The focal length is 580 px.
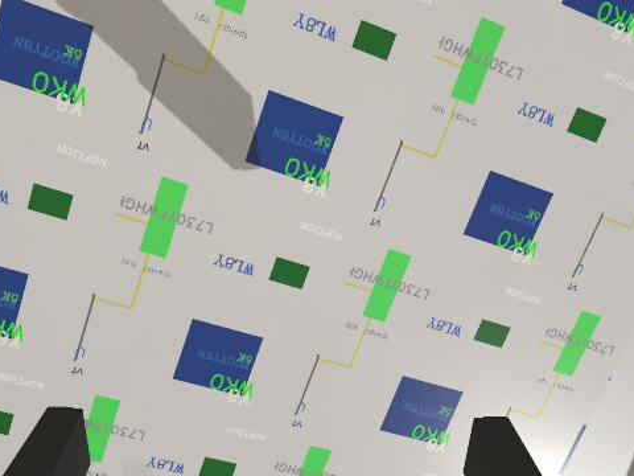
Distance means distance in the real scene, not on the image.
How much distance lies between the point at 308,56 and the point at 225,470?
0.12 m

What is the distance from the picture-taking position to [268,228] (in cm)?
15.6

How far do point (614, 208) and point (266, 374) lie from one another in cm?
11.1

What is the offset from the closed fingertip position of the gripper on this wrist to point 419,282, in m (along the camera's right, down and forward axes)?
(0.037, -0.030, 0.046)

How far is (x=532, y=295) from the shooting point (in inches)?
6.90

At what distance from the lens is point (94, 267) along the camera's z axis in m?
0.15

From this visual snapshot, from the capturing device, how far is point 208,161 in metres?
0.15

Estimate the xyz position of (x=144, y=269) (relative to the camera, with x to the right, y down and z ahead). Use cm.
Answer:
(-4.6, 0.8, 15.3)

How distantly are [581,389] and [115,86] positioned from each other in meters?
0.16

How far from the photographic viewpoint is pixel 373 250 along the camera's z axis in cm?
16.3

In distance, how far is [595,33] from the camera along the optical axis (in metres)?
0.16

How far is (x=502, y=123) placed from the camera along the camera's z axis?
16.0 cm

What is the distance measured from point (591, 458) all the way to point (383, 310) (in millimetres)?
92

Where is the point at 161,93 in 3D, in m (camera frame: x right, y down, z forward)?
(-0.038, -0.036, 0.142)

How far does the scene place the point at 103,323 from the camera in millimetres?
155

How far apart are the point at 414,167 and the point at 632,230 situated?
70 mm

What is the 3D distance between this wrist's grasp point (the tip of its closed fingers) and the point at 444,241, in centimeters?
7.5

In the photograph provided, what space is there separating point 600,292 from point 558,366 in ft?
0.09

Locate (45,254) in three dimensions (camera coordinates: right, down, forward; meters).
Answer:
(-0.070, 0.004, 0.147)

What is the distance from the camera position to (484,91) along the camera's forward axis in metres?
0.16
